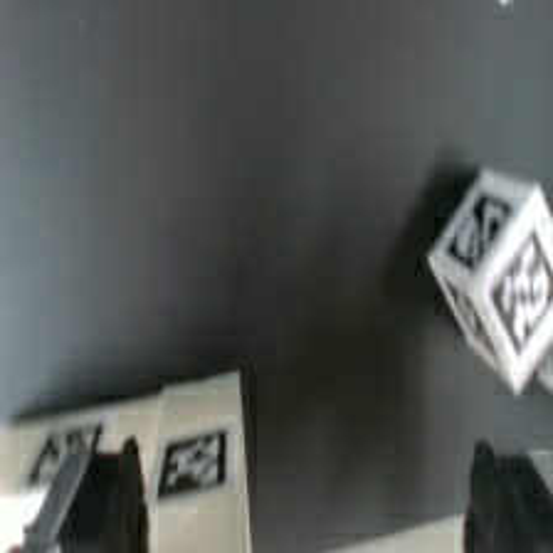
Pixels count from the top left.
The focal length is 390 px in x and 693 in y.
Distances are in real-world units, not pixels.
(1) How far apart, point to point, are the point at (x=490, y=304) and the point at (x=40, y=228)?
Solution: 0.162 metres
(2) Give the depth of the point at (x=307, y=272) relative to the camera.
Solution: 0.159 metres
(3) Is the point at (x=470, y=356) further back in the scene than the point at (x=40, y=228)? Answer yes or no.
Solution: yes
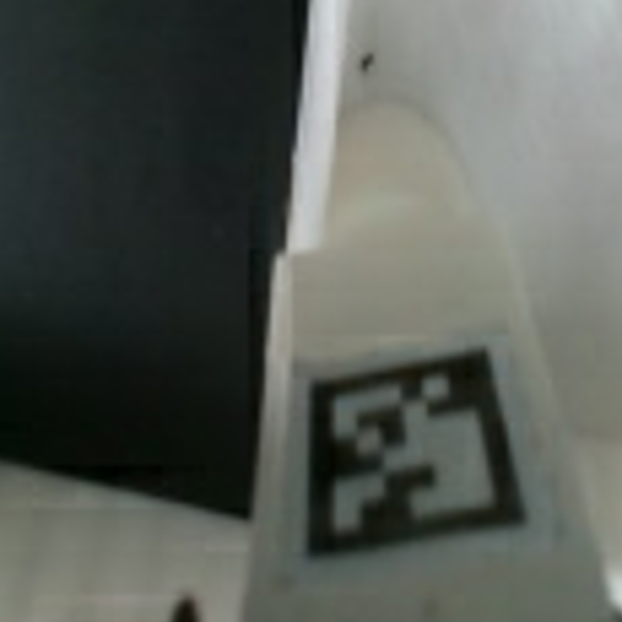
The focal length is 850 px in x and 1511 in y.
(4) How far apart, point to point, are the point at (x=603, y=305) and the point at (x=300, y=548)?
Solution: 0.095 metres
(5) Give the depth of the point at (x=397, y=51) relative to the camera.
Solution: 0.139 metres
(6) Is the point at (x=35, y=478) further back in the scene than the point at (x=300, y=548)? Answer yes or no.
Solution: yes
